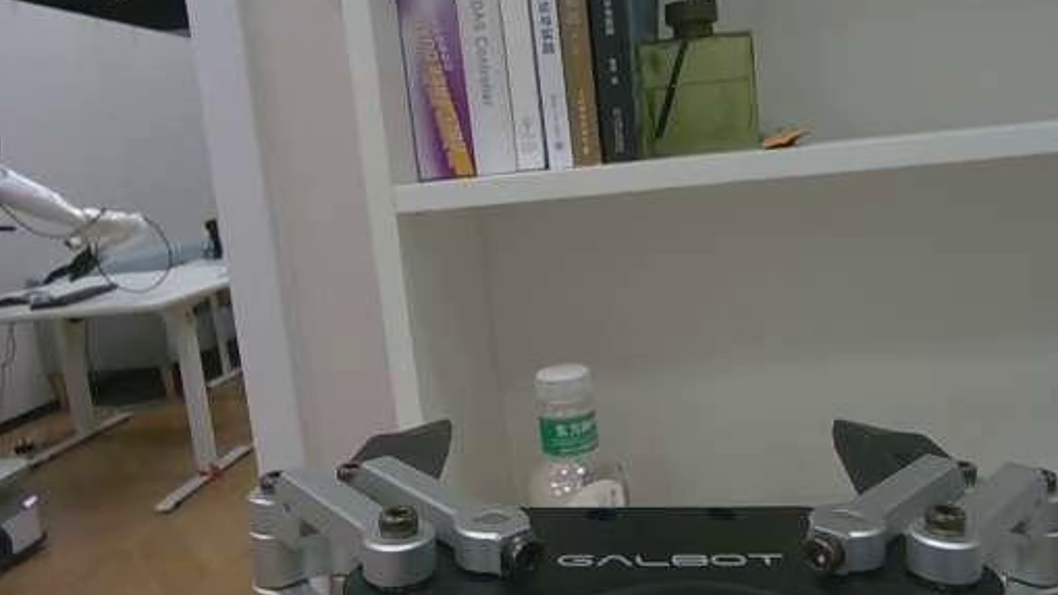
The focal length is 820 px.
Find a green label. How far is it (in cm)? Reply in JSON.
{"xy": [568, 435], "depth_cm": 57.2}
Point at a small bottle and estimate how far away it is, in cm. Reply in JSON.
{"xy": [572, 477], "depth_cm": 57.2}
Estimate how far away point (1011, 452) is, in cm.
76.6
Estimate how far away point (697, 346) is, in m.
0.784
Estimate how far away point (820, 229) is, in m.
0.760
